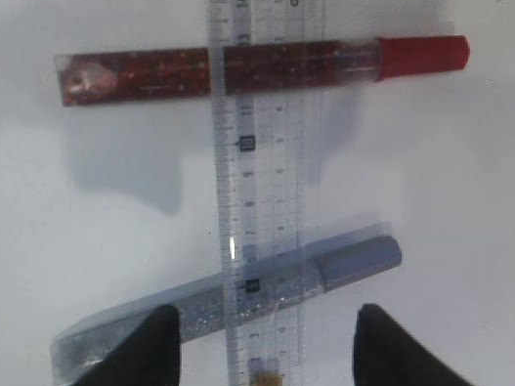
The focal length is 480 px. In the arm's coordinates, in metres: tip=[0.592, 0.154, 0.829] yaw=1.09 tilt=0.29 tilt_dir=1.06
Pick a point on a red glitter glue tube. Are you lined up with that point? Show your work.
Red glitter glue tube: pixel (116, 76)
Going straight down, the gripper lands at: (219, 241)
Gap right in the picture: about -0.030 m
Gap up in the picture: about 0.059 m
Picture right, in the arm's axes = (cos(yaw), sin(yaw)) = (cos(1.09), sin(1.09)) = (0.462, 0.887)
Picture up, in the arm's axes = (-sin(yaw), cos(yaw)) = (-0.887, 0.462)
Move = gap right * picture right + gap up * picture up = -0.030 * (0.462, 0.887) + 0.059 * (-0.887, 0.462) = (-0.066, 0.001) m
New position = tip + move = (0.592, 0.154) + (-0.066, 0.001) = (0.526, 0.155) m
Length of the move = sqrt((-0.066)^2 + 0.001^2) = 0.066 m
Lined up (within 0.02 m)? 0.066 >= 0.02, so no
